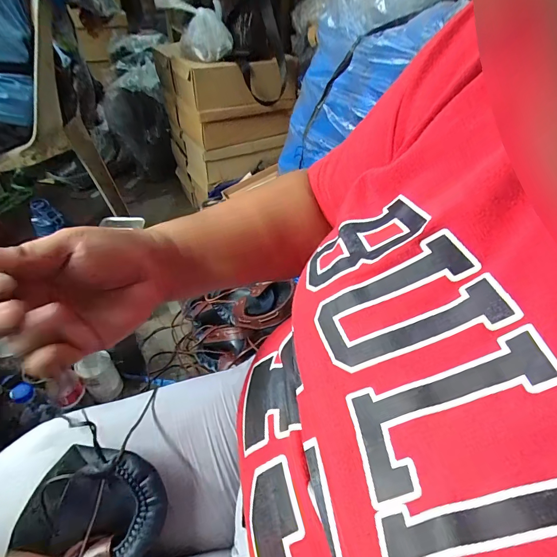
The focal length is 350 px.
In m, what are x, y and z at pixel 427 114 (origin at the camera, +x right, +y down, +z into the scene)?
(0.082, -0.090, 0.193)

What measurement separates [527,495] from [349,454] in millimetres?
64

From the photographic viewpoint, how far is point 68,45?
761mm

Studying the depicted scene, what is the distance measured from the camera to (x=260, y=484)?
21.3cm

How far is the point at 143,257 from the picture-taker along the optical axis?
0.833 ft

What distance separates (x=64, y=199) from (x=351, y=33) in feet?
4.006

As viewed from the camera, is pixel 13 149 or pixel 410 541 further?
pixel 13 149

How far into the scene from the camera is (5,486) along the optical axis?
0.293m

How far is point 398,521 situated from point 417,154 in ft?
0.563

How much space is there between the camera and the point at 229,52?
0.968 m

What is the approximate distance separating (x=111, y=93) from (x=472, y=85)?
1.404m

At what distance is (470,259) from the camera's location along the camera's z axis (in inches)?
6.16

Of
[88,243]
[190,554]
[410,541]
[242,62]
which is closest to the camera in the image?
[410,541]

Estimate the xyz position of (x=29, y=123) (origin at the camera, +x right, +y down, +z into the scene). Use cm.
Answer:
(-54.7, -34.1, 77.2)

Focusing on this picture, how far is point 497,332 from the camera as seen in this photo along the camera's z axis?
0.143 meters

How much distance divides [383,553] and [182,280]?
21.7cm

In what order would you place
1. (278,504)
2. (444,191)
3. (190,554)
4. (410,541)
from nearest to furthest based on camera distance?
1. (410,541)
2. (444,191)
3. (278,504)
4. (190,554)

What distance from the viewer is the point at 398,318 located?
0.167 meters

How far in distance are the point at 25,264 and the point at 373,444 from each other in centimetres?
21.8

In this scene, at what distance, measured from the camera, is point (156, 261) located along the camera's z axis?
260 millimetres

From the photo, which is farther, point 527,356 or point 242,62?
point 242,62

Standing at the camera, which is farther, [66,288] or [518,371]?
[66,288]

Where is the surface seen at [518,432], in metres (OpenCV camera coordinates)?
(0.085, 0.055, 0.125)
